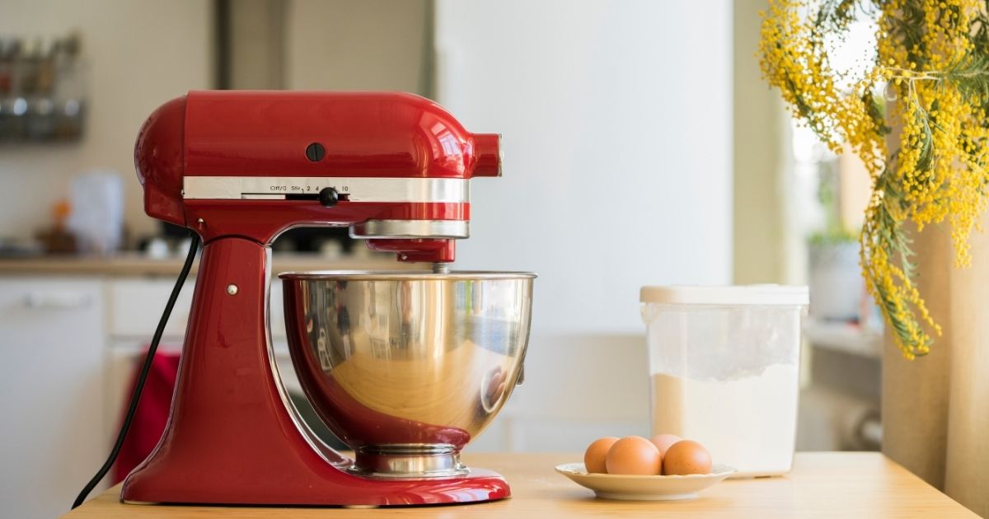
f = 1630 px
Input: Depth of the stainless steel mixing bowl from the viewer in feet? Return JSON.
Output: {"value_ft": 4.5}
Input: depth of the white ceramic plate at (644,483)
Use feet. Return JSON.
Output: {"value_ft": 4.5}
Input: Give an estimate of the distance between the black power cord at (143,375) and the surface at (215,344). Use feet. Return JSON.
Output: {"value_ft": 0.3}
